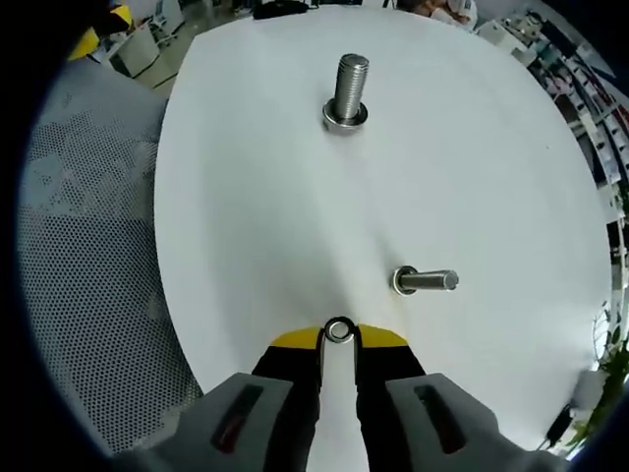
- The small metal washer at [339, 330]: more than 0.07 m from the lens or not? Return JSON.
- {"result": true}
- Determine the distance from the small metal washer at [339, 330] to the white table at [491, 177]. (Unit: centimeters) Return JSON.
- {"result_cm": 21.5}
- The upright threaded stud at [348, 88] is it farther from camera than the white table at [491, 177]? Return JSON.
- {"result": false}
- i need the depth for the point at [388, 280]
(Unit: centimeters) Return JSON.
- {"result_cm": 14.0}
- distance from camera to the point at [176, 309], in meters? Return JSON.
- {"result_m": 0.125}
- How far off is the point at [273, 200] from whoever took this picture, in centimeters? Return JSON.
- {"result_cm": 14.7}
